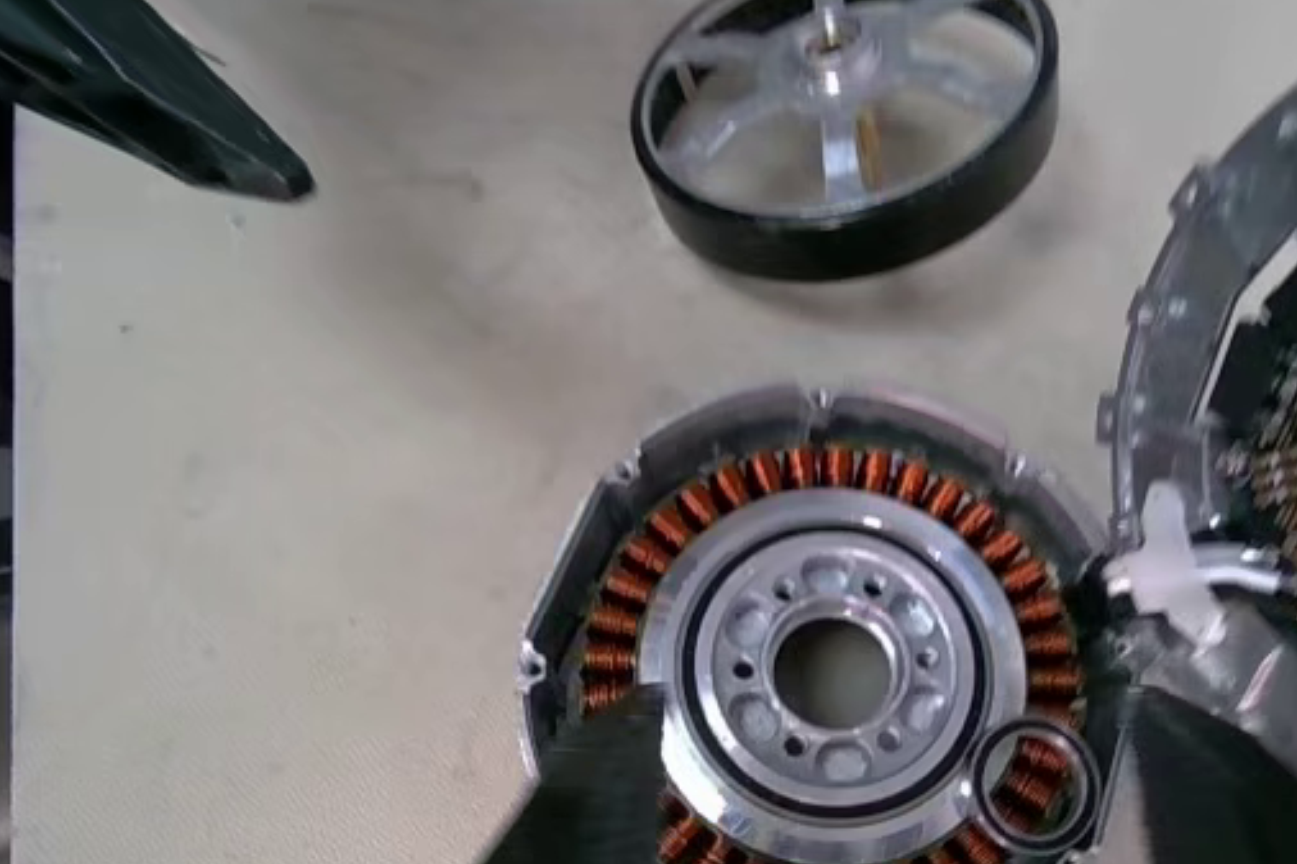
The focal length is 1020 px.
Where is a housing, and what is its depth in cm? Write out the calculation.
Pixel: (826, 678)
Edges: (524, 699), (1084, 675)
Size in pixels = √((1084 − 524)² + (699 − 675)²) = 561 px
Real size ≈ 8.5 cm
Depth = focal length × real size ÷ size in pixels = 1020 × 8.5 ÷ 561 = 15.5 cm
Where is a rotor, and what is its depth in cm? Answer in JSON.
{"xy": [844, 111], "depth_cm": 18.3}
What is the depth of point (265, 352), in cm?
18.9
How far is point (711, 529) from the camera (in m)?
0.159
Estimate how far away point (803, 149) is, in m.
0.215
